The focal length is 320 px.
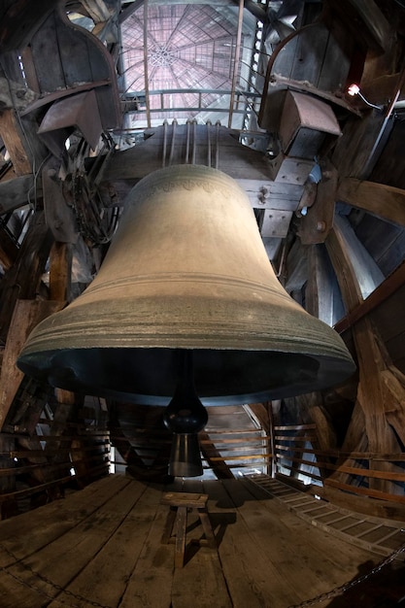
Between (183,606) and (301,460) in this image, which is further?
(301,460)

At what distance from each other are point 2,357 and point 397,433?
311cm

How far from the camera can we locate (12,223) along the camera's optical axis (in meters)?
6.46

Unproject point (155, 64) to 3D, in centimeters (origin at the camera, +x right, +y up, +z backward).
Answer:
(-109, 560, -748)

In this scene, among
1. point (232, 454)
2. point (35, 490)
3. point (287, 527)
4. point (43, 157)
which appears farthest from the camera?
point (232, 454)

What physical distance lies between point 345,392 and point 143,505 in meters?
2.00

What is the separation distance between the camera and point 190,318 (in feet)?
3.90

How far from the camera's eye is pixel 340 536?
1842mm

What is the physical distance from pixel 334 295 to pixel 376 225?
948mm

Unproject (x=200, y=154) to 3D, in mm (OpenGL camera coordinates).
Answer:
(-22, 1709, -3666)

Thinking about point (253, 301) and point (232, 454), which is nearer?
point (253, 301)

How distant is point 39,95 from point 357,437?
13.6ft

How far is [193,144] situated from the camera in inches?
143

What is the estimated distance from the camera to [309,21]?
11.4 feet

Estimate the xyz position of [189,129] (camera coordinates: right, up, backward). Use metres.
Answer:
(-0.15, 2.06, -3.78)

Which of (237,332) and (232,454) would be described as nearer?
(237,332)

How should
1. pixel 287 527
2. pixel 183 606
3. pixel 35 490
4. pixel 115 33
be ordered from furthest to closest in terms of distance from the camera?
pixel 115 33
pixel 35 490
pixel 287 527
pixel 183 606

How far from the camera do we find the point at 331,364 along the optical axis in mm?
1892

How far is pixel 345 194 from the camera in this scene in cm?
307

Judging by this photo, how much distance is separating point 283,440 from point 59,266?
352 centimetres

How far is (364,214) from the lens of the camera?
3422 millimetres

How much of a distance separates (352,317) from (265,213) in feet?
5.30

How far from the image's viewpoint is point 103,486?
3.11m
